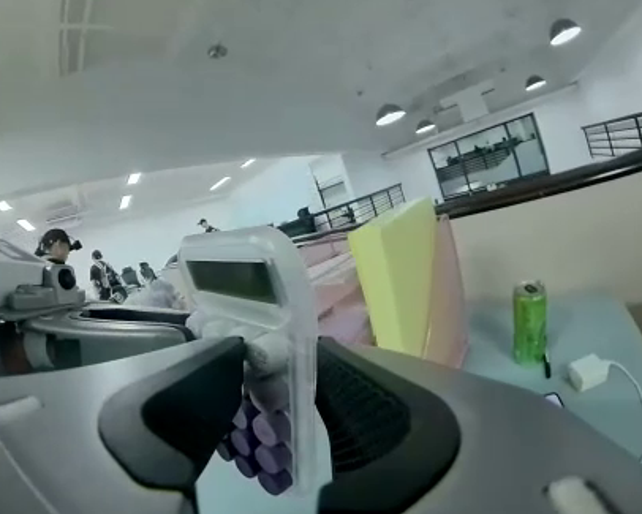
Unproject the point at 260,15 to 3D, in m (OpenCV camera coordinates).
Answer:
(-0.583, -2.701, 1.814)

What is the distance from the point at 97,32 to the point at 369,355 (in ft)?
10.355

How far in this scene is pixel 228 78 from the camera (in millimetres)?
2574

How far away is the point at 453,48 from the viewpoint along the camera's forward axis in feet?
10.969

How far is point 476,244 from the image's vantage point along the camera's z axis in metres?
0.574

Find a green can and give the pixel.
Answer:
(530, 323)

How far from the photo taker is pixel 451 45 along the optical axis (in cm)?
323.7

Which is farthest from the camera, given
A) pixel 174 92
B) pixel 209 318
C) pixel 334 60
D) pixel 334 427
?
pixel 334 60

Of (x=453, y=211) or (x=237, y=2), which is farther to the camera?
(x=237, y=2)

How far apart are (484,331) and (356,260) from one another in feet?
1.387

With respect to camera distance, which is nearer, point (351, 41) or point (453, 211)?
point (453, 211)

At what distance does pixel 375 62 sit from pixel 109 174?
4.386 m

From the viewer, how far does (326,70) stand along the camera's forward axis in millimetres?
3172

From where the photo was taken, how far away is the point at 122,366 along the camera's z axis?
0.056 meters

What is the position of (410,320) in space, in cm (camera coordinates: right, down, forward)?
(11.8, 8.4, 31.4)

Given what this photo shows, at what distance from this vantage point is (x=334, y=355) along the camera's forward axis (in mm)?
91

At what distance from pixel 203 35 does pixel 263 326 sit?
10.581 ft

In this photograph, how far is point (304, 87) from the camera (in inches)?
137.19
